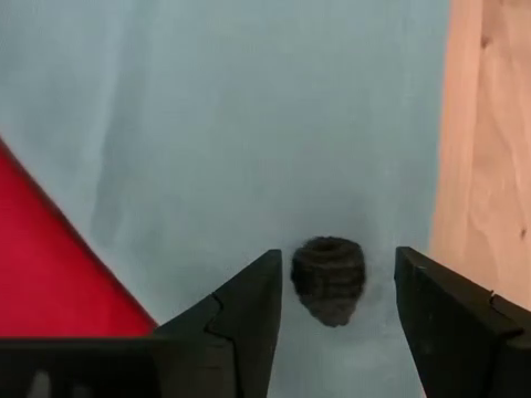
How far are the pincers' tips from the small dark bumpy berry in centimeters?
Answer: 1.1 centimetres.
